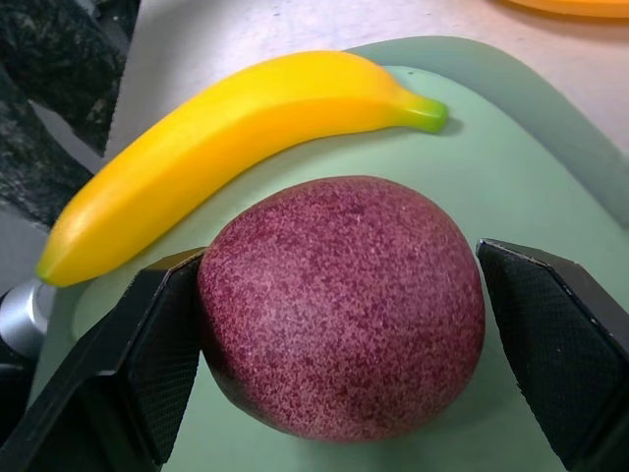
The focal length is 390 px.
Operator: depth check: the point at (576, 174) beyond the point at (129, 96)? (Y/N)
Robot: N.
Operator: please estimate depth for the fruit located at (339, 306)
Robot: ~6.6 centimetres.
